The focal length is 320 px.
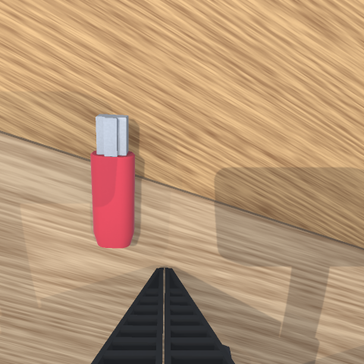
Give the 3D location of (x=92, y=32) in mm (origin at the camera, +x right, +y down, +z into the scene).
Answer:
(-34, -57, 122)

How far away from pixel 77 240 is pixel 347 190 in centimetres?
12.5

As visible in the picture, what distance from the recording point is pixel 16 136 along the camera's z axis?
13.4cm

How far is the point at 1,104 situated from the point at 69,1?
0.161ft

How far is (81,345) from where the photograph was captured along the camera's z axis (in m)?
0.172

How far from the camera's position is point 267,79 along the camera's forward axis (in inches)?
5.13

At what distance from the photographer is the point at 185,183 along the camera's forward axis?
0.145 meters

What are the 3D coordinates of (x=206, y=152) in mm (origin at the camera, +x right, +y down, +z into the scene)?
(11, -13, 140)

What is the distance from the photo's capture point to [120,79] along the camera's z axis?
0.128m

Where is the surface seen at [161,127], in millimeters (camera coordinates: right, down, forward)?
(-9, -23, 136)

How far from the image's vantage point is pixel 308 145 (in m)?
0.140

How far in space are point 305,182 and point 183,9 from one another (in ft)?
0.289

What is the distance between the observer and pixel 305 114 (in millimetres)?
136

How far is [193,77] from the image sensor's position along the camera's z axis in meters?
0.129

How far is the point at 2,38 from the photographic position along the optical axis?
122 millimetres
